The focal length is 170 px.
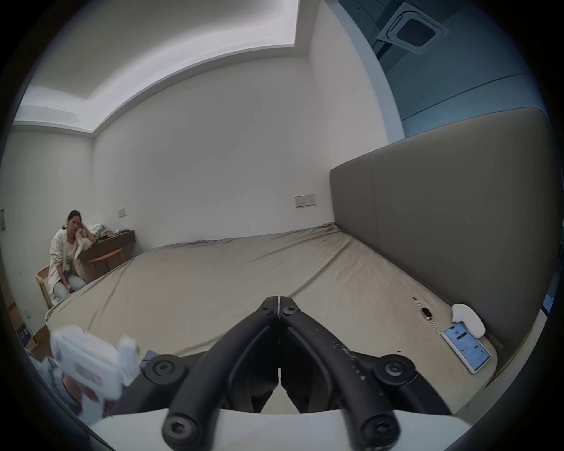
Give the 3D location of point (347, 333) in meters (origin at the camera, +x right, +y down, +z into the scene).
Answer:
(0.166, 0.275, 0.351)

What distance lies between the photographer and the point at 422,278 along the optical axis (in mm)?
425

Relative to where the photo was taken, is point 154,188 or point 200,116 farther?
point 154,188

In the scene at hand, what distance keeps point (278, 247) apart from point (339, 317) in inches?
28.14

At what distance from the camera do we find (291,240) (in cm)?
124.6

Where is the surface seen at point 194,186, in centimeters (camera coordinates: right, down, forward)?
(-84.3, -37.4, 142.8)

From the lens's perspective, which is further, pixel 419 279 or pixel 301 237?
pixel 301 237

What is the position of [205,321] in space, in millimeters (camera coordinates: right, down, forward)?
(-251, 314, 453)

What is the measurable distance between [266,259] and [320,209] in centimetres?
78.2

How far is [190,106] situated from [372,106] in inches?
65.72

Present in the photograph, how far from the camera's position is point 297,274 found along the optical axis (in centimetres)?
70.8

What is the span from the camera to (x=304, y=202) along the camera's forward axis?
4.841ft

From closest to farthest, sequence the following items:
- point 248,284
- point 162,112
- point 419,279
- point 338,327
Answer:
point 338,327 < point 419,279 < point 248,284 < point 162,112

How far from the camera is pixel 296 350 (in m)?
0.07

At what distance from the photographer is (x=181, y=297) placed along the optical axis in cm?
59.1

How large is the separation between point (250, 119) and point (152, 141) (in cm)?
112.3

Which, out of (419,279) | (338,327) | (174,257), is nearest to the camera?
(338,327)

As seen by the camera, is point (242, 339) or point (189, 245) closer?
point (242, 339)

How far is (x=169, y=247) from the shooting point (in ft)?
4.83

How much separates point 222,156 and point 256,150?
0.32m

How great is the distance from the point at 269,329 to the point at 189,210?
1.68m

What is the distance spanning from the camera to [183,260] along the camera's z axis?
3.505ft

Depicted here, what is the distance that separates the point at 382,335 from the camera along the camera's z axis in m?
0.31
